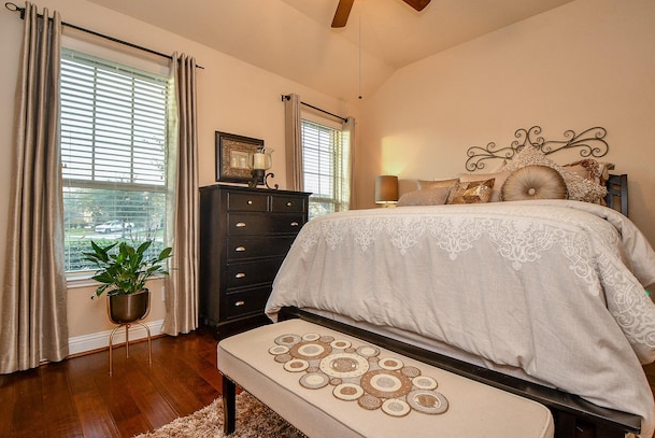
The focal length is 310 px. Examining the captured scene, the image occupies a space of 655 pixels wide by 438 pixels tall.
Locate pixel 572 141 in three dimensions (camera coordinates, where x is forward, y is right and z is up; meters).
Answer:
(2.75, 2.21, 0.70)

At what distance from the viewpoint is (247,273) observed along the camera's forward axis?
2.64 metres

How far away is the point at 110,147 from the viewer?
7.86 feet

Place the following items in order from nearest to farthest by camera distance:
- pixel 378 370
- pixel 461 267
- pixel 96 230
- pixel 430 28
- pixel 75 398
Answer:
pixel 378 370, pixel 461 267, pixel 75 398, pixel 96 230, pixel 430 28

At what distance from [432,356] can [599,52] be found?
3.09 metres

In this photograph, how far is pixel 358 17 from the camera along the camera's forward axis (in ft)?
10.4

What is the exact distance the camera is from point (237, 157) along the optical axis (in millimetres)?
3096

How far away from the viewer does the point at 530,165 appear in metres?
2.39

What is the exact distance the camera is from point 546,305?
1.00 m

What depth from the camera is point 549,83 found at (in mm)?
2882

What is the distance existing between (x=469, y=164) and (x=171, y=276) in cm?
316

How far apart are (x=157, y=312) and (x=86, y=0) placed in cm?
241

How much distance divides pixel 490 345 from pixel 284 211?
2.15 metres

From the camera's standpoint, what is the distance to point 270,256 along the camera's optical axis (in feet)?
9.19

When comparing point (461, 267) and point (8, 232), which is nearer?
point (461, 267)

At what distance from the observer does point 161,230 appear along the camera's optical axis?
2665 mm

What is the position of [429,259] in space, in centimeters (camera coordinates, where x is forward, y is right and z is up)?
(131, 44, -17)

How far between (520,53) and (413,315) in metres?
3.13

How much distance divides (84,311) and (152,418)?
1236mm

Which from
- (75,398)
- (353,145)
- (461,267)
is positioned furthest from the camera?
(353,145)

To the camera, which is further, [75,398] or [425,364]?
[75,398]

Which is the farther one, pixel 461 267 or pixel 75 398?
pixel 75 398

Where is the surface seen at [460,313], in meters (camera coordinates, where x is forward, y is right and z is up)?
(1.17, 0.51, -0.36)
